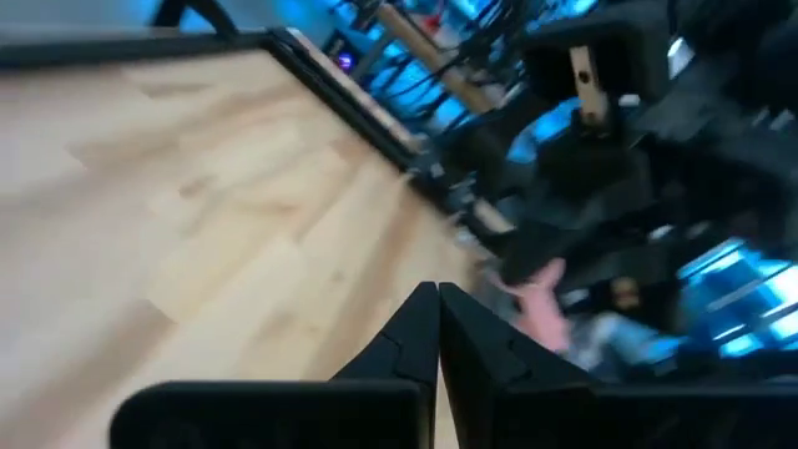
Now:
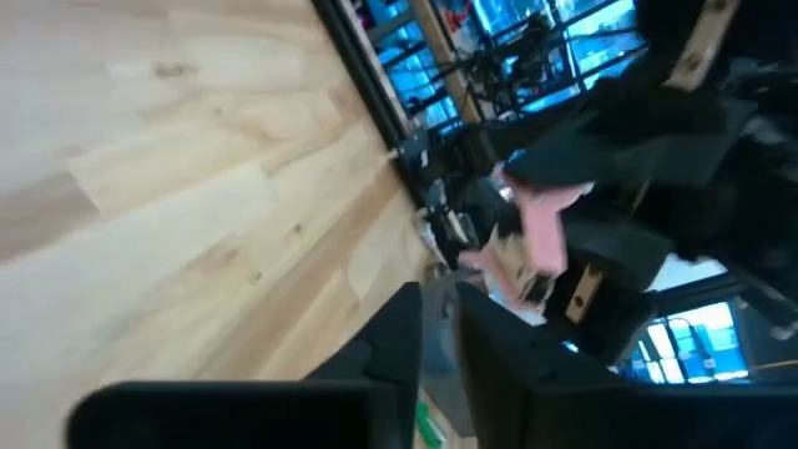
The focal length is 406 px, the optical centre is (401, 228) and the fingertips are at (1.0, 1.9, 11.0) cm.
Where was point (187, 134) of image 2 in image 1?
[219, 232]
